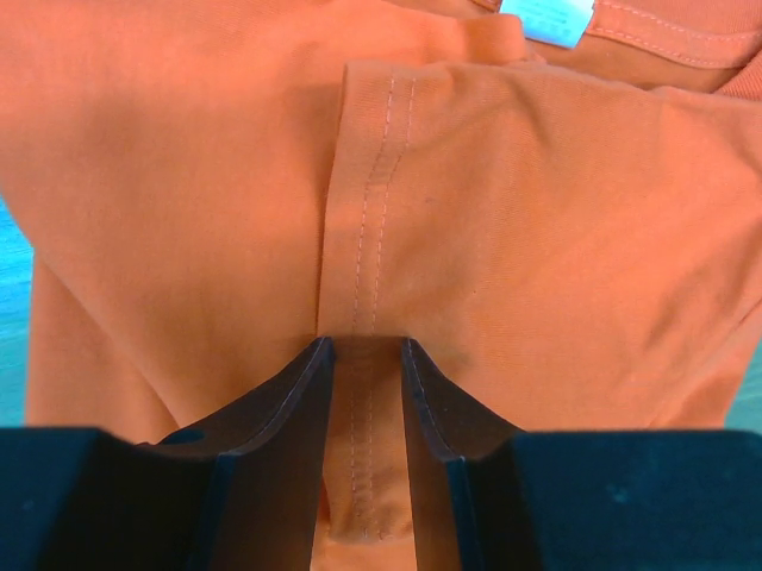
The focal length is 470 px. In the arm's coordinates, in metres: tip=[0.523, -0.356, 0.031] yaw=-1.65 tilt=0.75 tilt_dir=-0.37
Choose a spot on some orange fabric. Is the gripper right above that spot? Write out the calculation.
Orange fabric: at (242, 179)
Where the gripper would land: (363, 348)
Offset right in the image: about -0.034 m
Offset up in the image: about 0.053 m
Image right, in the arm's axes = (cos(yaw), sin(yaw)) = (cos(-1.65), sin(-1.65)) = (-0.079, -0.997)
Image up, in the arm's axes = (-sin(yaw), cos(yaw)) = (0.997, -0.079)
Move = offset right * image right + offset up * image up = -0.034 * (-0.079, -0.997) + 0.053 * (0.997, -0.079) = (0.056, 0.030) m
Target = tip + move = (0.523, -0.356) + (0.056, 0.030) = (0.579, -0.326) m
Distance to move = sqrt(0.056^2 + 0.030^2) = 0.064 m
Lined up (within 0.02 m)? 0.064 >= 0.02, so no
